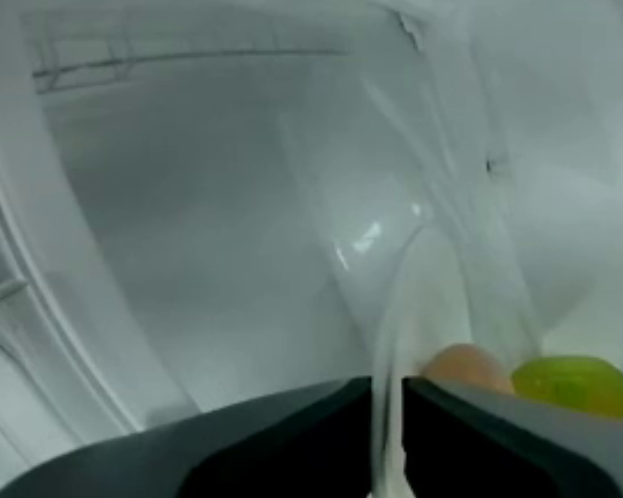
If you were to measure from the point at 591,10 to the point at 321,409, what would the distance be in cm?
29.8

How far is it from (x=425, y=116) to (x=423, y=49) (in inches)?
2.18

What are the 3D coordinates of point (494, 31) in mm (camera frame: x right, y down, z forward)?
(135, -170, 211)

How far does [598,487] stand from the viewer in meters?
0.04

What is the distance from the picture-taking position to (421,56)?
240 mm

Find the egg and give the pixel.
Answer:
(467,365)

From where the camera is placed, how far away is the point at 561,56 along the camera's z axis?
0.627 ft

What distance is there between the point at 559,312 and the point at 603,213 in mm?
117

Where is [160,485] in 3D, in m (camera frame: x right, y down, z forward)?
(-0.028, 0.042, 0.057)

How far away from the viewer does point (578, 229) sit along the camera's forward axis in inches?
9.67

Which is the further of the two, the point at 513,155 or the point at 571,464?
the point at 513,155

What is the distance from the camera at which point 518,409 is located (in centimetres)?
7.3

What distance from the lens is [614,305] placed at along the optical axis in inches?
9.99

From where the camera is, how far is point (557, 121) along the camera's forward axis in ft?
0.71

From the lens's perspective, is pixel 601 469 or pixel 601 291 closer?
pixel 601 469

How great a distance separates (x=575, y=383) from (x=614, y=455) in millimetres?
247

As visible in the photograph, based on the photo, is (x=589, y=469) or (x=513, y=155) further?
(x=513, y=155)

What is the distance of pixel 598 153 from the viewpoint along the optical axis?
20.7 cm
